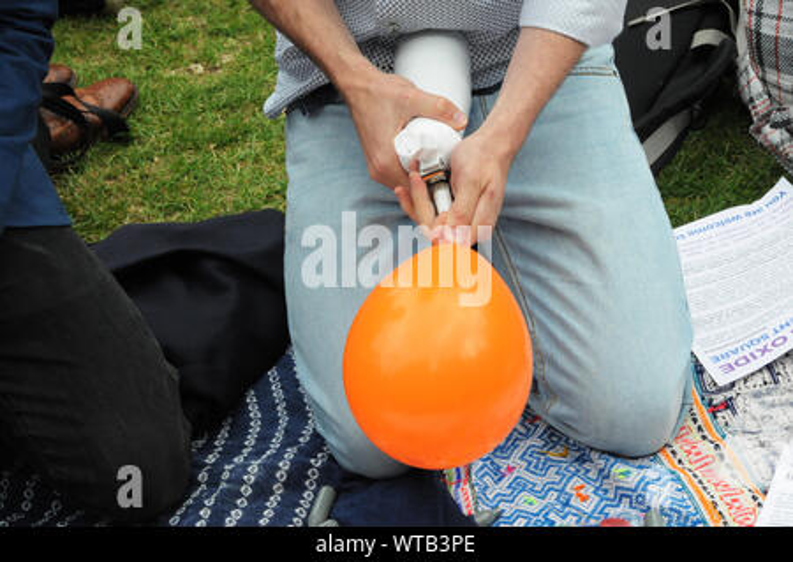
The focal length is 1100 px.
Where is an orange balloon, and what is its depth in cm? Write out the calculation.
Position in the image: (439, 360)
Opposite edges: (423, 467), (455, 245)
Size in pixels = sqrt((455 - 423)^2 + (467 - 245)^2) = 224 px
Physical size ≈ 20.7 cm
Depth = focal length * physical size / size in pixels = 1100 * 20.7 / 224 = 101.7 cm
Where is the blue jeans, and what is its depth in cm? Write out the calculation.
Position in the image: (540, 254)
Opposite edges: (286, 226), (684, 300)
Size in pixels = sqrt((684 - 286)^2 + (300 - 226)^2) = 405 px
Physical size ≈ 46.8 cm
Depth = focal length * physical size / size in pixels = 1100 * 46.8 / 405 = 127.1 cm
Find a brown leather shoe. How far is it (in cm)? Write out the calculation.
Position in the image: (92, 115)
Opposite edges: (50, 145), (134, 87)
Size in pixels = sqrt((134 - 50)^2 + (145 - 87)^2) = 102 px
Physical size ≈ 17.3 cm
Depth = focal length * physical size / size in pixels = 1100 * 17.3 / 102 = 186.6 cm
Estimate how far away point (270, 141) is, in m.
1.88
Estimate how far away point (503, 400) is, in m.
1.03
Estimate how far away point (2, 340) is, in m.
1.19
